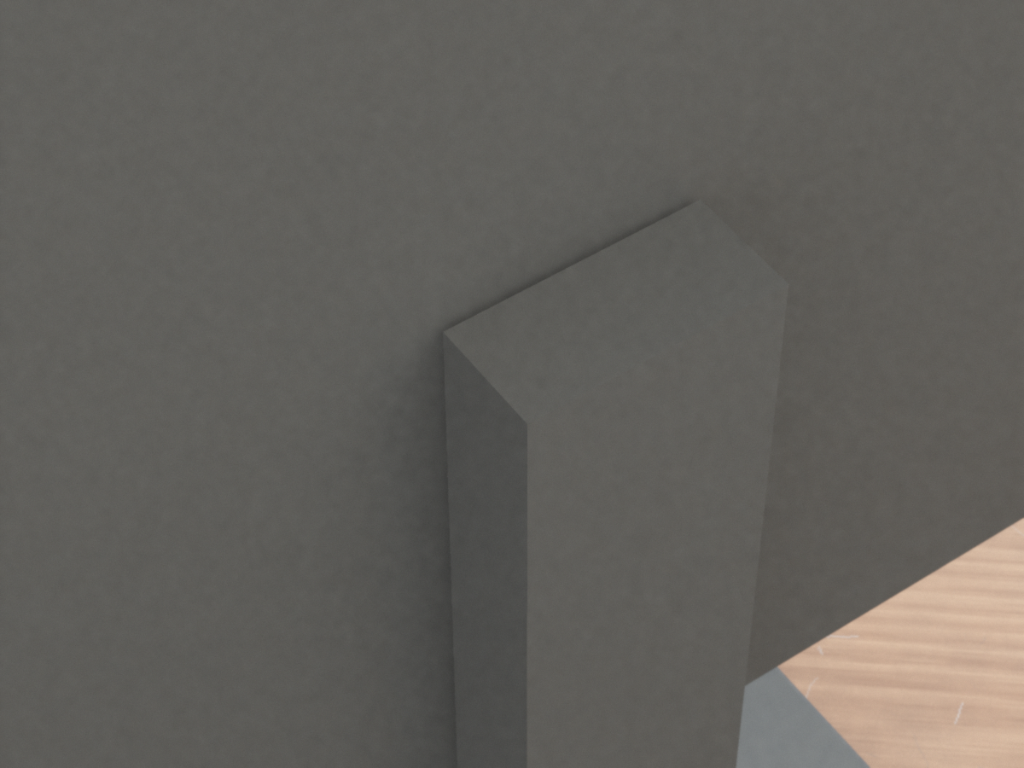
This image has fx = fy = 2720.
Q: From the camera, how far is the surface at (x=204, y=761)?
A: 50.7 centimeters.
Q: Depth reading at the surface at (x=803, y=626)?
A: 62.2 centimeters.
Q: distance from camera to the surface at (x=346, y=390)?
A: 45.8 centimeters.
